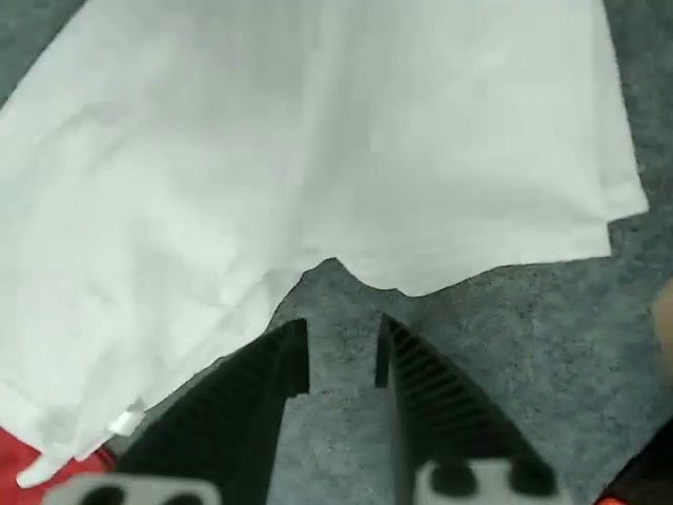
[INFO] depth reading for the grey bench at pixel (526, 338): 9.1in
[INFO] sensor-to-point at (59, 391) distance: 9.7in
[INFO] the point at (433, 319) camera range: 9.0in
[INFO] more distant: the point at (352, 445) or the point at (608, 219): The point at (352, 445)
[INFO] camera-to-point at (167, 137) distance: 8.3in
